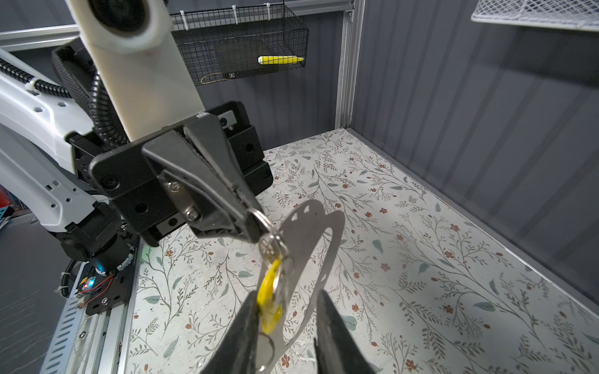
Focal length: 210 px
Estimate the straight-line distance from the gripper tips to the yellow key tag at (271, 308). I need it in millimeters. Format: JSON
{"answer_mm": 15}
